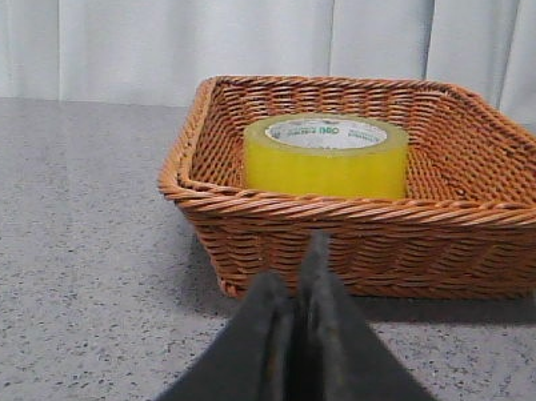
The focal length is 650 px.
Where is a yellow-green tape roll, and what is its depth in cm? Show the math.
Position in the image: (308, 153)
Edge pixels: (244, 150), (405, 159)
Size in pixels = sqrt((405 - 244)^2 + (159 - 150)^2) = 161 px
Physical size ≈ 10.3 cm
Depth = focal length * physical size / size in pixels = 650 * 10.3 / 161 = 41.6 cm
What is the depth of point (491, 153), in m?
0.475
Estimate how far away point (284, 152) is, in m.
0.394
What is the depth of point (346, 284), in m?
0.340
